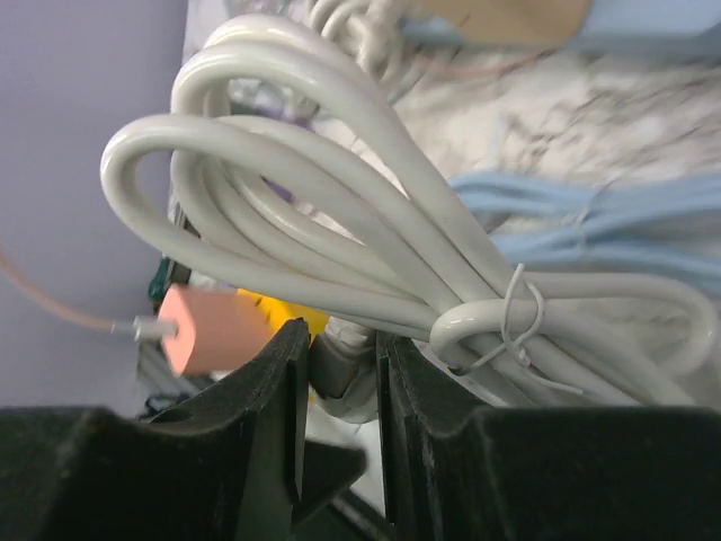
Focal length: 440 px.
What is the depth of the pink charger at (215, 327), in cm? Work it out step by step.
Actual size: about 4.1 cm
Endpoints: (177, 330), (267, 325)
Apparent size = sqrt((267 - 177)^2 + (330 - 325)^2) = 90 px
Distance = focal length * actual size / apparent size = 440 * 4.1 / 90 = 20.0 cm
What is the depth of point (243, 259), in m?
0.112
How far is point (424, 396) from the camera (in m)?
0.083
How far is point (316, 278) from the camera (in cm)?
11.4
